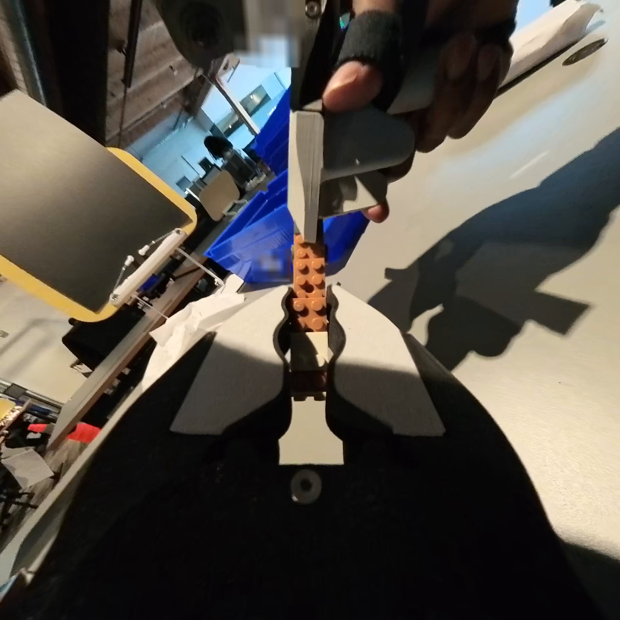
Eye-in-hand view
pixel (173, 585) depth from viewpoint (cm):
3.8
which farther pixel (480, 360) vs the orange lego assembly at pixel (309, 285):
pixel (480, 360)
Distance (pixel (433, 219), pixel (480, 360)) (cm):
17.9
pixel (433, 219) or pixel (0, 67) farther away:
pixel (0, 67)
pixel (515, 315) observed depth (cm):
16.1
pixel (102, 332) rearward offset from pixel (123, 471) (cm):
236.1
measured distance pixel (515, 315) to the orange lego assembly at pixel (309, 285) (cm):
13.2
